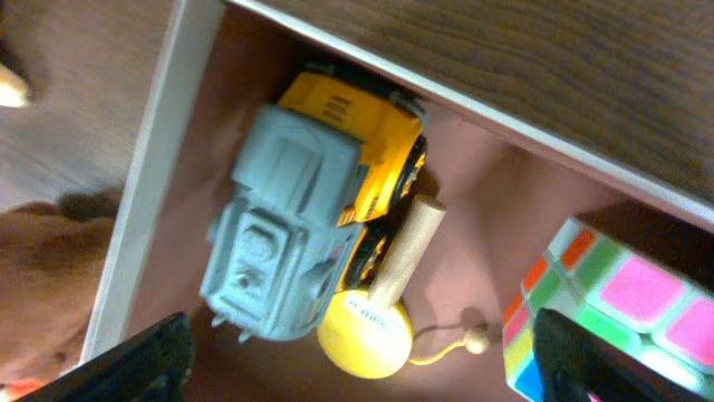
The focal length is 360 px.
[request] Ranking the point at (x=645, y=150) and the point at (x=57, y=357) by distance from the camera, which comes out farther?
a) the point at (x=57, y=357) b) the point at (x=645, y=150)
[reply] a)
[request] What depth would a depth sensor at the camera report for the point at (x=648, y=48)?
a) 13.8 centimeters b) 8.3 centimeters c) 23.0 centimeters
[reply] a)
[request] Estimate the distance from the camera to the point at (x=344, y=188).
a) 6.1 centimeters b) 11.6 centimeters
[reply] b)
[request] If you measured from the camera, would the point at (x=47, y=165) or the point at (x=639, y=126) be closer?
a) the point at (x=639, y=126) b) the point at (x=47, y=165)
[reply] a)
